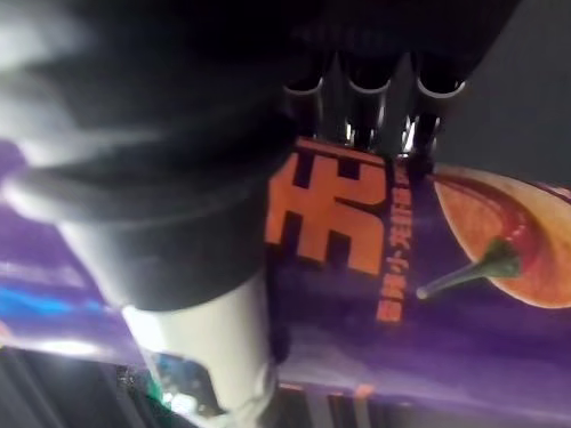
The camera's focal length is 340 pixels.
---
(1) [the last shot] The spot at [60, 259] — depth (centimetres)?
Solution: 8.4 centimeters.
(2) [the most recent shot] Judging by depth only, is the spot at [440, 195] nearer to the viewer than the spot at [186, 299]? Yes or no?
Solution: No.
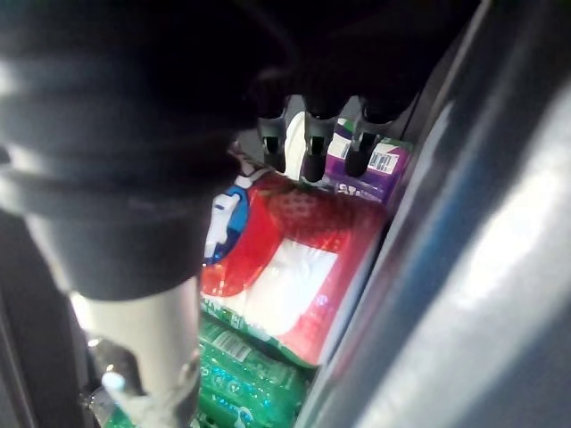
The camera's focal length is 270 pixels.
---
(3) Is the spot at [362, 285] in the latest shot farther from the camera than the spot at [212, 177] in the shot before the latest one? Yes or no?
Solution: Yes.
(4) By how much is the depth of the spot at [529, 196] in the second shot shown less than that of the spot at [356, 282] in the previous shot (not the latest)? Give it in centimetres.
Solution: 2.7 centimeters.
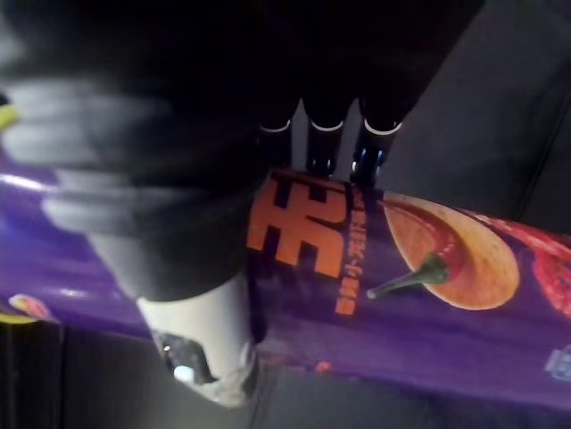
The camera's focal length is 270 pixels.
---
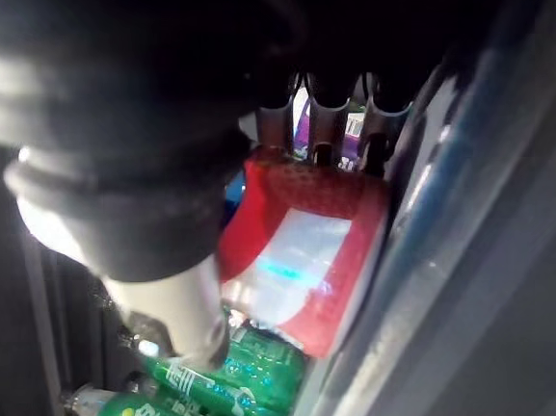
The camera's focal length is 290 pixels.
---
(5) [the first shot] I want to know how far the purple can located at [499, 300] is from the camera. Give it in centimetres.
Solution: 8.0 centimeters.
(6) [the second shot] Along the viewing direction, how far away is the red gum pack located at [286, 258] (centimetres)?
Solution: 9.6 centimeters.
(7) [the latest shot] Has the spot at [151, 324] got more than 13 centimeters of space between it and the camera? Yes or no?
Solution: No.
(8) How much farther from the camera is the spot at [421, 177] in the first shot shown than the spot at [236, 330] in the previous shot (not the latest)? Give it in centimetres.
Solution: 2.4 centimeters.
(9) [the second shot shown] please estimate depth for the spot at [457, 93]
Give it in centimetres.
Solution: 7.6 centimeters.
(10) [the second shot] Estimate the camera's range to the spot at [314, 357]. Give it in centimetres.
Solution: 9.6 centimeters.
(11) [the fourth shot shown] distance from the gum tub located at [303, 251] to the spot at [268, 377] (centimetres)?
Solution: 20.9 centimeters.
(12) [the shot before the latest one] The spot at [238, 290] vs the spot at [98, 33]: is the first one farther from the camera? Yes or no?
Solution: Yes.
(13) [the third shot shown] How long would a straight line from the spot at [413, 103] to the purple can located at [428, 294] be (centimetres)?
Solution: 6.4 centimeters.
